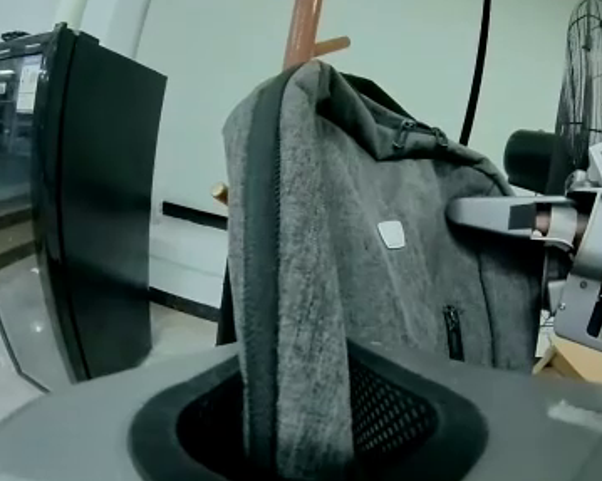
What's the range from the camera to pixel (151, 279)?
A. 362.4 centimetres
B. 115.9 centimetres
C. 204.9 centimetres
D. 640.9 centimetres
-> B
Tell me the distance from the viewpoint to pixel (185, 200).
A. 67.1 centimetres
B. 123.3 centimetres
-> B
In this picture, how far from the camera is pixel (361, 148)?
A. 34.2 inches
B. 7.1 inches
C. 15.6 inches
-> B
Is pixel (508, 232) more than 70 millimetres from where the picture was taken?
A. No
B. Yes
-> B
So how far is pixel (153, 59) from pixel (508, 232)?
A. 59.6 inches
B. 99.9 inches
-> A
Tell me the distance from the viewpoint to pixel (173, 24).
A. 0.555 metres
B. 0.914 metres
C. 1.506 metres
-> B
